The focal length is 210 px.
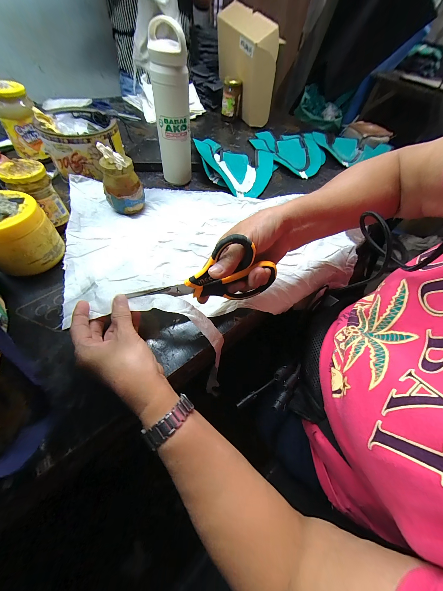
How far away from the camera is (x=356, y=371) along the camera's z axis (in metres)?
0.209

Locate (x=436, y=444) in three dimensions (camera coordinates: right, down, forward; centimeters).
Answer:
(13.5, 9.3, 13.2)

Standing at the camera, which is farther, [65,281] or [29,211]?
[65,281]

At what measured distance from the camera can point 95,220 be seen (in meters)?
0.414

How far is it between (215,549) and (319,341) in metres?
0.263

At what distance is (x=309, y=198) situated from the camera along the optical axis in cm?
25.9

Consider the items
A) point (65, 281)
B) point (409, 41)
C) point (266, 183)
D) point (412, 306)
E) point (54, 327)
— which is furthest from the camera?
point (409, 41)

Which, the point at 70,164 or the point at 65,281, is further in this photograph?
the point at 70,164

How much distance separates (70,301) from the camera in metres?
0.305

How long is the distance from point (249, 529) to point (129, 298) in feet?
0.841

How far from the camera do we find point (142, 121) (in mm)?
712

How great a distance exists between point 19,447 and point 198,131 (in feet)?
2.877

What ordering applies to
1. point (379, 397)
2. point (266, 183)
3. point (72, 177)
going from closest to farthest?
point (379, 397)
point (72, 177)
point (266, 183)

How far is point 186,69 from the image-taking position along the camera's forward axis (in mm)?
363

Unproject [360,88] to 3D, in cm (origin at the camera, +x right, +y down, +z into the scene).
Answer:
(93.1, -138.0, 140.2)

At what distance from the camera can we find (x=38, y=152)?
48.5 cm

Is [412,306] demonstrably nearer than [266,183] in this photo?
Yes

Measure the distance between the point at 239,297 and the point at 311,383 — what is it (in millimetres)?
180

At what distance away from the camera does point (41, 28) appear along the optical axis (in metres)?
0.854

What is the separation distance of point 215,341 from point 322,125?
1.795 meters

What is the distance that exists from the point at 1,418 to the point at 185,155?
531 mm

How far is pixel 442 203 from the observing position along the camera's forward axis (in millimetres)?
241

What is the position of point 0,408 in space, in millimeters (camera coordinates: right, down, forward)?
(-239, 123, 227)
